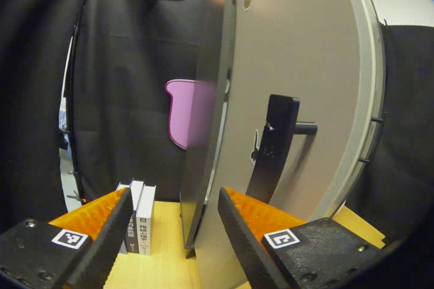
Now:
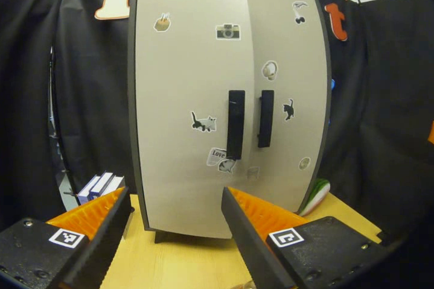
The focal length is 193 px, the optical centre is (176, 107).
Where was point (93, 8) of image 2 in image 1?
out of view
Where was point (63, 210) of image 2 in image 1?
[65, 211]
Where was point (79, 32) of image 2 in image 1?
[112, 7]
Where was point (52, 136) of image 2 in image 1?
[61, 128]
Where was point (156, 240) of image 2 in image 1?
[187, 256]
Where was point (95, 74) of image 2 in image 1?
[127, 58]
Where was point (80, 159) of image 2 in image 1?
[94, 160]
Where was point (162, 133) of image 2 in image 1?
hidden
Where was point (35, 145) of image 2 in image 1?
[41, 140]
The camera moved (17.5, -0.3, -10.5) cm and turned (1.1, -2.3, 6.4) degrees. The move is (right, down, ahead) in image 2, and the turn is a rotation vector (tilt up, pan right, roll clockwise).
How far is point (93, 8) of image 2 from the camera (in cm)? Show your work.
Same point in image 1: out of view, so can't triangulate
Estimated depth ≈ 68.7 cm
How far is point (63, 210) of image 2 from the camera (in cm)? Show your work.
Same point in image 1: (65, 211)
Lens distortion: too large to triangulate
Estimated depth ≈ 67.8 cm
